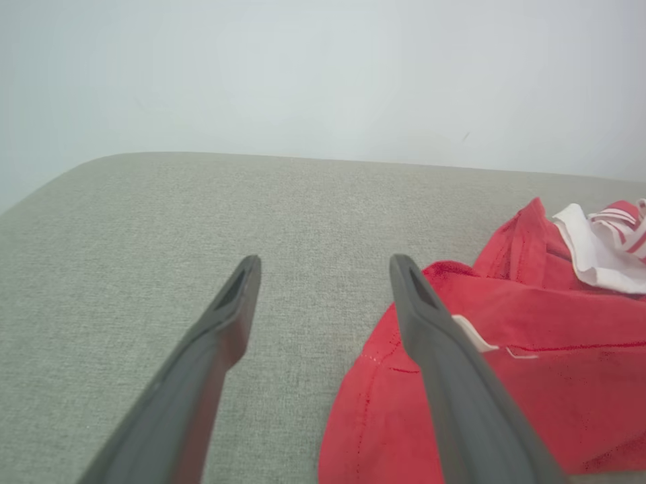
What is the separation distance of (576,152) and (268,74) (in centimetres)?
59.4

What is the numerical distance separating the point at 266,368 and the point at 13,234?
0.28 metres

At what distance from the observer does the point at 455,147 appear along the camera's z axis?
24.12 inches

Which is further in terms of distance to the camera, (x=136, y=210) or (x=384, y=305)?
(x=136, y=210)

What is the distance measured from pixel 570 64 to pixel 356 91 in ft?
1.20

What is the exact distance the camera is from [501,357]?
0.14 meters

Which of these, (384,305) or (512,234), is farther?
(512,234)

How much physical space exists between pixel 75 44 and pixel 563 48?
0.80m

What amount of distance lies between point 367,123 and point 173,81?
0.34m

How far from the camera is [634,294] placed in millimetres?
201

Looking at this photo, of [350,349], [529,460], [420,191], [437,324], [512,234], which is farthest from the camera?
[420,191]

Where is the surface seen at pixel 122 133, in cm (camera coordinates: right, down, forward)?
(-36.7, -20.0, 59.3)

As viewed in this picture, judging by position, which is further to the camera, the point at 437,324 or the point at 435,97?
the point at 435,97

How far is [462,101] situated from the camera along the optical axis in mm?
571

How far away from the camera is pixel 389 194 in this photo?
0.34 meters

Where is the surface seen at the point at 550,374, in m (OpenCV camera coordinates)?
(0.102, 0.059, 0.139)

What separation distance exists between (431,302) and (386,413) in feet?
0.32

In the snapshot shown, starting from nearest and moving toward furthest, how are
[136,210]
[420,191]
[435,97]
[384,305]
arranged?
[384,305] → [136,210] → [420,191] → [435,97]

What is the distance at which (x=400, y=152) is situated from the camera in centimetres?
61.6

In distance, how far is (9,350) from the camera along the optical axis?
180 millimetres

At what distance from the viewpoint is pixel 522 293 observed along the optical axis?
0.489ft

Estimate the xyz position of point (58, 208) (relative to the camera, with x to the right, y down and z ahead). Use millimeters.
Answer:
(-262, -34, 314)

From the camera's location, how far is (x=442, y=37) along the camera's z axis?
1.715 ft
